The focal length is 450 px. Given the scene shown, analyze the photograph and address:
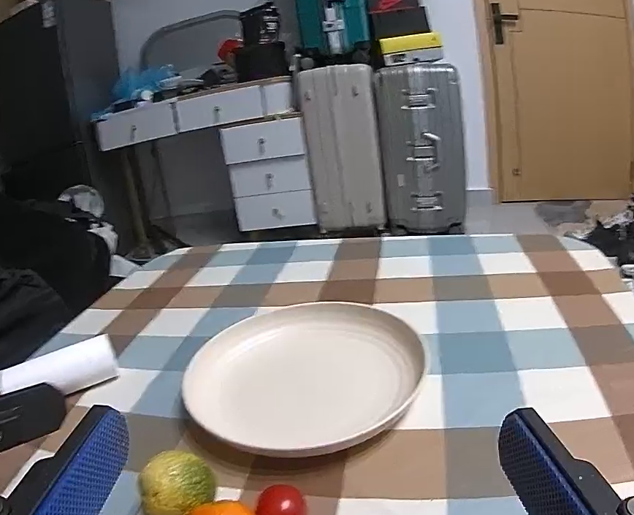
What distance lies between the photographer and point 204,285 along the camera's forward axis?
0.653 m

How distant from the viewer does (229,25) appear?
8.368ft

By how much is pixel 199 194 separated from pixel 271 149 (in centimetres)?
100.6

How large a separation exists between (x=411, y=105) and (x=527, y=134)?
135.3 centimetres

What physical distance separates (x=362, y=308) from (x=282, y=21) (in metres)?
2.284

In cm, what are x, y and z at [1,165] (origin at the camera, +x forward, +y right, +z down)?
(244.8, -213.6, -66.6)

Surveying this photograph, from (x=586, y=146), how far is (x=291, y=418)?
333.7cm

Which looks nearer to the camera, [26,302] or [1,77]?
[26,302]

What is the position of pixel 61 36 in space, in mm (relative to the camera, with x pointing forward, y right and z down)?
(2117, -1505, -1349)

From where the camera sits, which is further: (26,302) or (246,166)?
(246,166)

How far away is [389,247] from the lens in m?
0.702

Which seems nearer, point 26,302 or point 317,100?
point 26,302

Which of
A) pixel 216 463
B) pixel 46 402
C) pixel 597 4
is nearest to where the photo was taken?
pixel 46 402

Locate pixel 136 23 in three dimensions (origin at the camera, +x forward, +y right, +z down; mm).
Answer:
(2731, -1289, -1709)

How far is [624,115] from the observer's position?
2.686 m

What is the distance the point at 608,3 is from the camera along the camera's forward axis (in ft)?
7.833

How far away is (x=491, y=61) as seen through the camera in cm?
270.8

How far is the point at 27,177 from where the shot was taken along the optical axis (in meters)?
2.435

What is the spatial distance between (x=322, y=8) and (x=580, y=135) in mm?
2086

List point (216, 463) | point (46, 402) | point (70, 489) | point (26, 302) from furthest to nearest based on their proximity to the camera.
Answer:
1. point (26, 302)
2. point (216, 463)
3. point (46, 402)
4. point (70, 489)

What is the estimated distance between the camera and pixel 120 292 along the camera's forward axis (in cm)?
67.1

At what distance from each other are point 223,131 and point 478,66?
177.6 centimetres

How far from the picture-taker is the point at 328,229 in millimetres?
2340
